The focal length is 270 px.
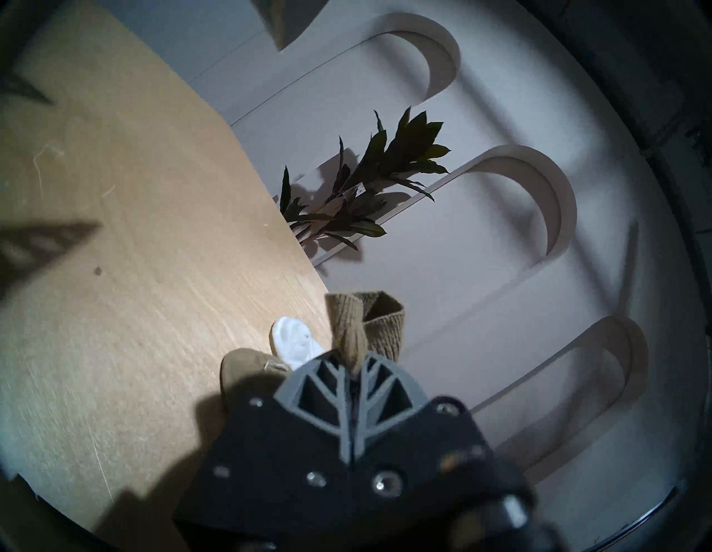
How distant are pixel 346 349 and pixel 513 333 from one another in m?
1.795

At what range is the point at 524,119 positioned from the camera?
5.146 feet

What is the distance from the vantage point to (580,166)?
1529mm

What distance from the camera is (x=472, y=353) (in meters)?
1.597

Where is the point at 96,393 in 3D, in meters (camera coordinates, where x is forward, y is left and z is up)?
(0.074, 0.086, -0.040)

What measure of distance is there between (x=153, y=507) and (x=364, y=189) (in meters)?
1.570

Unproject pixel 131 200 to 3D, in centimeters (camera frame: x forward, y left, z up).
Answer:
(14.5, 13.3, 4.5)

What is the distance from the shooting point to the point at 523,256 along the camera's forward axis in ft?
5.745

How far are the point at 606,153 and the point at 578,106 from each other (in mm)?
383

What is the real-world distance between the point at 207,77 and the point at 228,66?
0.606 ft

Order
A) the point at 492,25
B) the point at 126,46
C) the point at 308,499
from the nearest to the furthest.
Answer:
the point at 308,499, the point at 126,46, the point at 492,25

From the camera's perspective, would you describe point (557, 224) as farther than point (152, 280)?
Yes

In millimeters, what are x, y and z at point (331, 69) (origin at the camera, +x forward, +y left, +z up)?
(1891, 155, 1565)

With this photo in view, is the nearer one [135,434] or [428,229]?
[135,434]

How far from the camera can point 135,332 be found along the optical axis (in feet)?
0.343

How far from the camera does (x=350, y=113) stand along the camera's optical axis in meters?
1.867

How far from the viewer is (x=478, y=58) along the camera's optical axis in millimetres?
1597

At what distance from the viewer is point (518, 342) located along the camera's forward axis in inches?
61.62

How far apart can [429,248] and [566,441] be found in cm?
179.0

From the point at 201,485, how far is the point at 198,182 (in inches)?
10.51

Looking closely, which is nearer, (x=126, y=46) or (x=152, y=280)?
(x=152, y=280)

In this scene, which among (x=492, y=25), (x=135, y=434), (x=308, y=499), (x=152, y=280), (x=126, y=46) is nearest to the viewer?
(x=308, y=499)

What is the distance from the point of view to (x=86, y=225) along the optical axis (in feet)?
0.342
